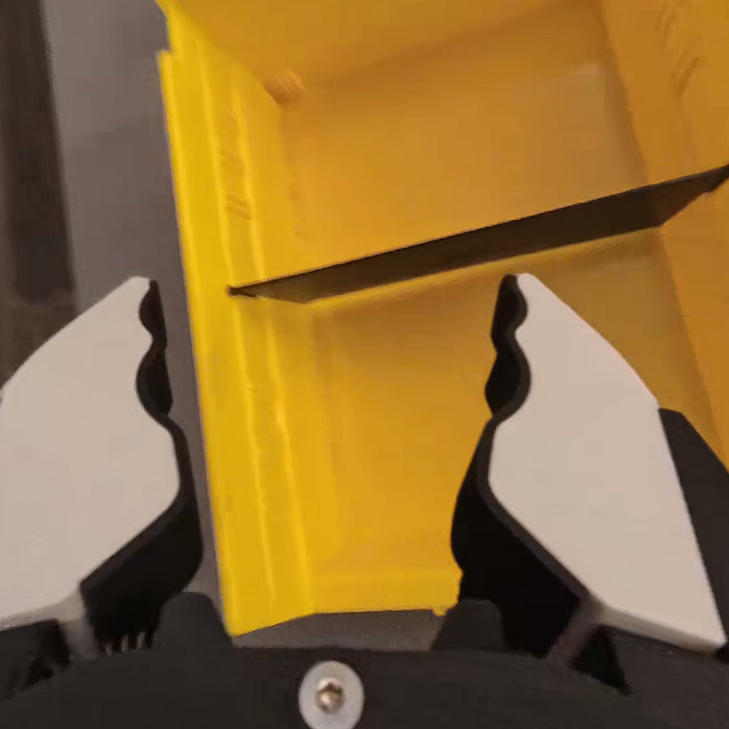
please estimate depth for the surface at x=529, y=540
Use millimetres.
Roughly 71 mm.

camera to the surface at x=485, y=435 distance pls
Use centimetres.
Roughly 8.5 cm.

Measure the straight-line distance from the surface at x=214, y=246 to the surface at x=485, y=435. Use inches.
Roughly 7.4 in.

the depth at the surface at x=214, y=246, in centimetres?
Roughly 23.9 cm.

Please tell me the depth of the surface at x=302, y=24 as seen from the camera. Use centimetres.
Roughly 26.6 cm.

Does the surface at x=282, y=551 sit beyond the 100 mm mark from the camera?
Yes.

